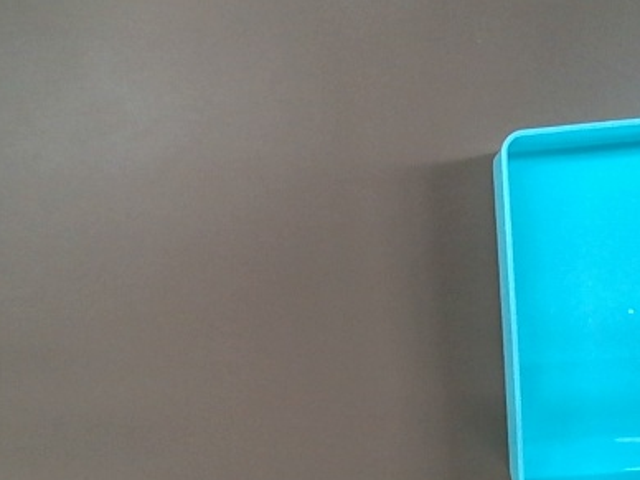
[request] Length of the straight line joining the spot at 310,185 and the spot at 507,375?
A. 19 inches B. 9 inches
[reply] B
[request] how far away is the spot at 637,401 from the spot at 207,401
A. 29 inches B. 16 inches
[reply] B
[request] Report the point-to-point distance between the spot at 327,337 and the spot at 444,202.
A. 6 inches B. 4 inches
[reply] A
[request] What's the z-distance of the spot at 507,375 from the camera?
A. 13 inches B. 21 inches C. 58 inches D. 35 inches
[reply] B
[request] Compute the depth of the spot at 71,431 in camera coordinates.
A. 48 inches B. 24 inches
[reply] B
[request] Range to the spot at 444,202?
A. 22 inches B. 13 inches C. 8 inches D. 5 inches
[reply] A
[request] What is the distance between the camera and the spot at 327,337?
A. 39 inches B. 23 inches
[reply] B
